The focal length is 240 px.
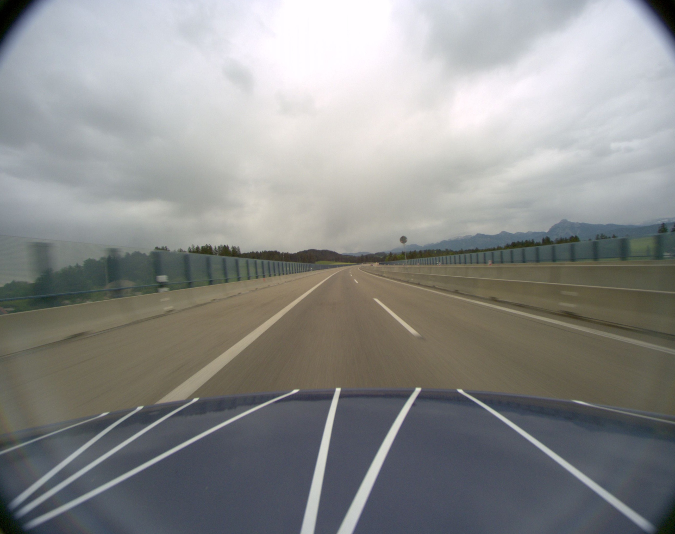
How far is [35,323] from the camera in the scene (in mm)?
5055

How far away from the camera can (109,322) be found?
6.57 metres

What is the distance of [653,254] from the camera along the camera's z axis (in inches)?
651

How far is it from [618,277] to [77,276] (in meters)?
15.8

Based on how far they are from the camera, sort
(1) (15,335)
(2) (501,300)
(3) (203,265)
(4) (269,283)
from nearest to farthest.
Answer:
(1) (15,335)
(2) (501,300)
(3) (203,265)
(4) (269,283)

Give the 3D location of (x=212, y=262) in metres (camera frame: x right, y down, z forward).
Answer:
(-8.01, -0.44, 14.99)

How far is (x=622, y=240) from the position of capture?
18476 millimetres

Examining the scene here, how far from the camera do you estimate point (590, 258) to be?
827 inches

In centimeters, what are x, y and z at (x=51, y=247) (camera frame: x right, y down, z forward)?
(-804, -61, 664)

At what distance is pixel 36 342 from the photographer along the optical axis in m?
5.00

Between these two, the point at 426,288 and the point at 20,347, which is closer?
the point at 20,347

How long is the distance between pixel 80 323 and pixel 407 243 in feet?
74.8

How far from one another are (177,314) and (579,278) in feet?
46.3

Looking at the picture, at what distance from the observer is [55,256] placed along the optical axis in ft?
22.1

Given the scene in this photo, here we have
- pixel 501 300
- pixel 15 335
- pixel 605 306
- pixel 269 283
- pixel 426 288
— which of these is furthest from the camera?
pixel 269 283

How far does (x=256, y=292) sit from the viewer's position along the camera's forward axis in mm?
17177

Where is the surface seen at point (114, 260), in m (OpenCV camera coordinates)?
(-7.86, -0.32, 8.29)

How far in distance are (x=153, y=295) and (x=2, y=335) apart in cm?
571

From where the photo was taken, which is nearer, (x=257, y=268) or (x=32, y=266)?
(x=32, y=266)

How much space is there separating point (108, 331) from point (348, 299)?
8.51 m

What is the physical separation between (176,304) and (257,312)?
325 cm

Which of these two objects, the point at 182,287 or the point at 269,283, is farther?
the point at 269,283

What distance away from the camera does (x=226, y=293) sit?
43.6ft
